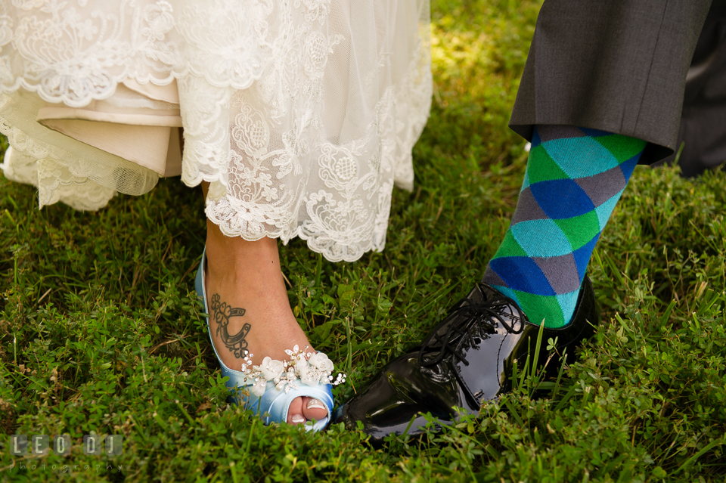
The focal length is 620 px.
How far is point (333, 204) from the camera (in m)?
0.60
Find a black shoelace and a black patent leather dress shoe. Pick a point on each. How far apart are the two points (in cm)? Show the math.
Black shoelace: pixel (463, 329), depth ≈ 58.8 cm
Black patent leather dress shoe: pixel (463, 363), depth ≈ 56.7 cm
Difference across the image ≈ 2.9 cm
Depth difference = 58.8 − 56.7 = 2.1 cm
Straight-line distance = √(difference across the image² + depth difference²) = √(2.9² + 2.1²) = 3.6 cm
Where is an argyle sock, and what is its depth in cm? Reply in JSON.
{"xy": [561, 218], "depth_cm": 58.9}
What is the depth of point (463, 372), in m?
0.56
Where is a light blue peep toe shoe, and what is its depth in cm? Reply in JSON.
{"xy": [275, 377], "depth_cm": 56.4}
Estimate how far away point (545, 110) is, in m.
0.55
